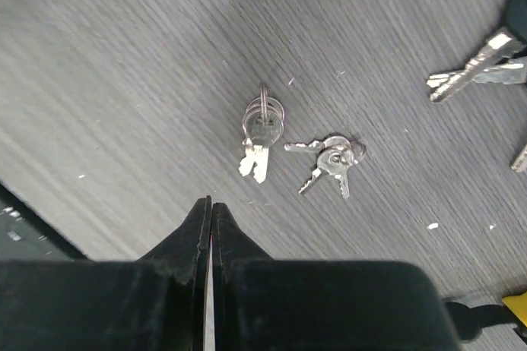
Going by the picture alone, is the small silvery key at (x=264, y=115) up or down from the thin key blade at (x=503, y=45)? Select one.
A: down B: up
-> A
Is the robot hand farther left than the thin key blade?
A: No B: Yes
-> B
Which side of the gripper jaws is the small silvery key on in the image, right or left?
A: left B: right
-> B
